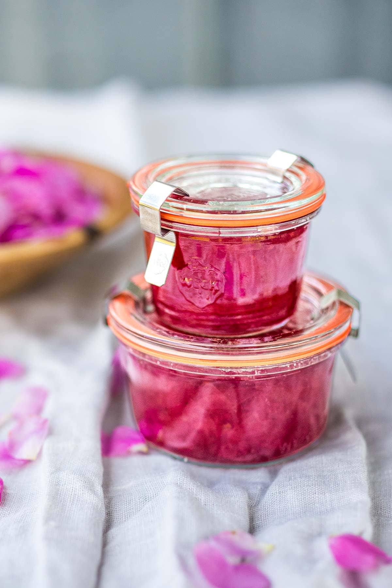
Query: What length does the glass jar lid seen at (260, 351) have?
A. 19 mm B. 53 mm C. 32 mm D. 88 mm
Result: D.
Query: How far would I have to move to get from the glass jar lid seen at (260, 351) to the pink rose petal seen at (239, 546) in a straight line?
A. 135 mm B. 66 mm
Result: B.
